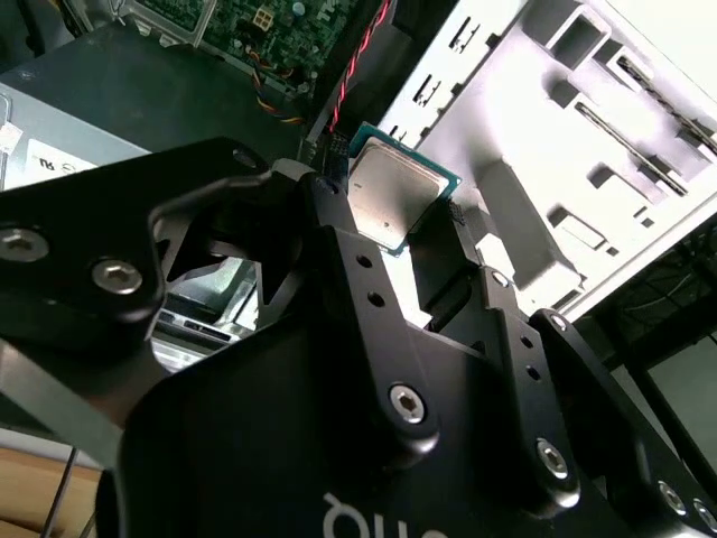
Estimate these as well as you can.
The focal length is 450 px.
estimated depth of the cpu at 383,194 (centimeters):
15.2
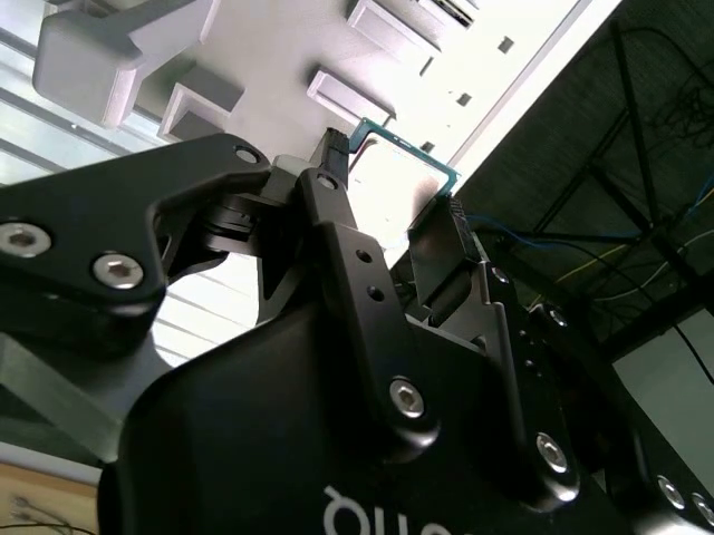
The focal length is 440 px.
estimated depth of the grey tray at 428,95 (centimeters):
28.8
